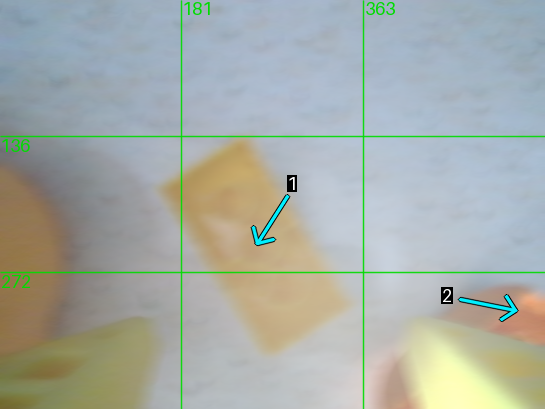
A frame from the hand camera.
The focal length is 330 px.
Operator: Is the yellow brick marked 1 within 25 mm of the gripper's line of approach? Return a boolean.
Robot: true
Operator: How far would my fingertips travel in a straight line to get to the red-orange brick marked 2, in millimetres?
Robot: The gap is 79 mm.
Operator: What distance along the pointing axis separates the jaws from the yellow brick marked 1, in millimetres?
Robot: Looks like 32 mm.
